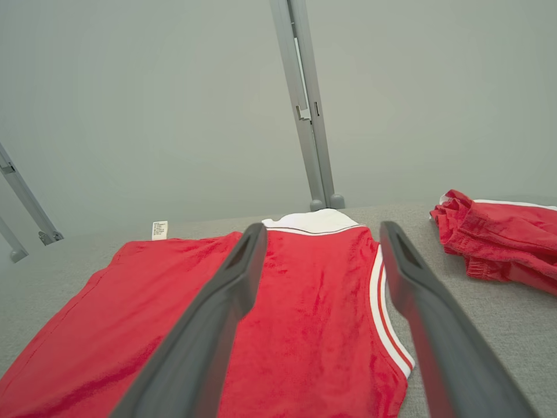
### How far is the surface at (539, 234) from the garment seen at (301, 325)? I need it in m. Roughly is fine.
The vector from the surface at (539, 234) to the garment seen at (301, 325) has a length of 0.23 m.

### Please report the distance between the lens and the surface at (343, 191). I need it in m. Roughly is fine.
Measured from the camera, the surface at (343, 191) is 0.79 m away.

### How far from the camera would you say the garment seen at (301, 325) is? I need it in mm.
The garment seen at (301, 325) is at a depth of 264 mm.

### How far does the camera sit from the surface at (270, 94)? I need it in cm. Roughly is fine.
Looking through the camera, the surface at (270, 94) is about 71 cm away.

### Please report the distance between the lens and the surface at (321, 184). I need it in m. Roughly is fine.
In camera coordinates, the surface at (321, 184) has a depth of 0.79 m.

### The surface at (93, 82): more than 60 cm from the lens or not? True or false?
True.

